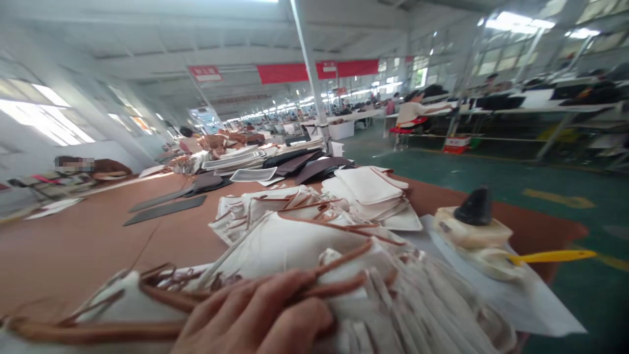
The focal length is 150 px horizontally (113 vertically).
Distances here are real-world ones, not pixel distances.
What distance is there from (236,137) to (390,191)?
5.795 feet

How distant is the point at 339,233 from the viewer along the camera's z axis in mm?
234

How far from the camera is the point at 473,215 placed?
370 mm

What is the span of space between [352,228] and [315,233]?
0.060m

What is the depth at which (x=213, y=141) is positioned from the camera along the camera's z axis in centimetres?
158.0

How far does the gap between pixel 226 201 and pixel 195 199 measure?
558 mm

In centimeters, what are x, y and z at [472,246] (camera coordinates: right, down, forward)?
(37.4, 21.3, 36.9)

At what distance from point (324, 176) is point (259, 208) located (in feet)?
1.735

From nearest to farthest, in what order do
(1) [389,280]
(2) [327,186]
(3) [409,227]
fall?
(1) [389,280], (3) [409,227], (2) [327,186]

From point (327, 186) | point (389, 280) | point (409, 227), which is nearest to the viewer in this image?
point (389, 280)

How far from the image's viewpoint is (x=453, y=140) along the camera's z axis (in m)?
2.699

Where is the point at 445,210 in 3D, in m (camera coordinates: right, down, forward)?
(0.382, 0.121, 0.456)

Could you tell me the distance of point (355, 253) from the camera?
0.163 metres

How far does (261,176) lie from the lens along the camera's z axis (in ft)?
3.861

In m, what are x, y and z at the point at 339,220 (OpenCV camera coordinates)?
(0.048, 0.113, 0.314)

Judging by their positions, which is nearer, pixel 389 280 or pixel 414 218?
pixel 389 280

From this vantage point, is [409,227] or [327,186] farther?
[327,186]

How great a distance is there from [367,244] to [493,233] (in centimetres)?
41.4

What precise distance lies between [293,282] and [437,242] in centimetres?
51.0

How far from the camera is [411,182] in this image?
32.89 inches

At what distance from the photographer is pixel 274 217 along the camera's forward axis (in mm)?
299

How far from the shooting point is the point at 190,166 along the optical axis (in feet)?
5.327
